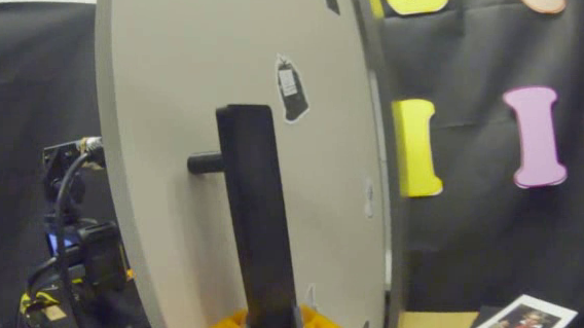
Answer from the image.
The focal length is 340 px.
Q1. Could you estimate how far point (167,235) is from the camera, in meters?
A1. Approx. 0.116 m

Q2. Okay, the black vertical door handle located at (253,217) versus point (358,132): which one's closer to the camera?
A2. The black vertical door handle located at (253,217)

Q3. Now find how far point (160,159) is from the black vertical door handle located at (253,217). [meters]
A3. Approx. 0.043 m

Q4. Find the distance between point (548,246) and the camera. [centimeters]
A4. Approx. 68.3 cm

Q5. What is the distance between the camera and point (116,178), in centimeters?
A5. Approx. 10.4 cm

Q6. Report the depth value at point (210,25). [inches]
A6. Approx. 5.9 in

